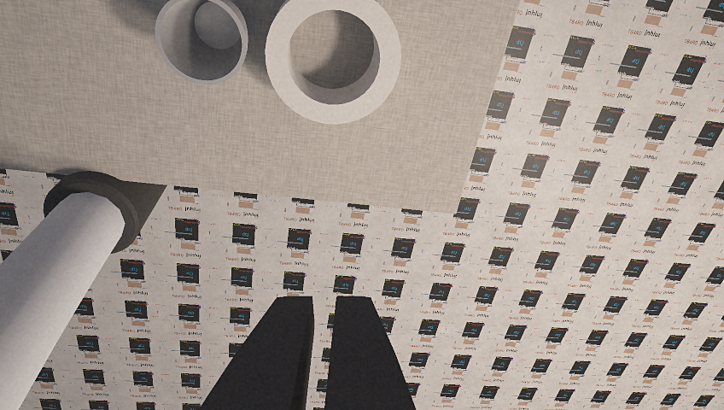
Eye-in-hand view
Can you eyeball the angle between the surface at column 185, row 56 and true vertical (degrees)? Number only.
7
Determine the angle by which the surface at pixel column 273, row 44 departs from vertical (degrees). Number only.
90
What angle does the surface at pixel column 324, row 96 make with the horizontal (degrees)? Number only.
90
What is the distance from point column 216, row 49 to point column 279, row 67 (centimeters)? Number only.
7.2
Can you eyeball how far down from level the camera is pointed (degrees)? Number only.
60
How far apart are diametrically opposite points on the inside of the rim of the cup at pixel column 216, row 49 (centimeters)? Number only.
5.8
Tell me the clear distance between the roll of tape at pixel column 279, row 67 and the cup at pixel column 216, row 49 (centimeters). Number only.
1.4
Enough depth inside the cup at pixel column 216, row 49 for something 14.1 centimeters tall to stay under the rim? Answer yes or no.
no
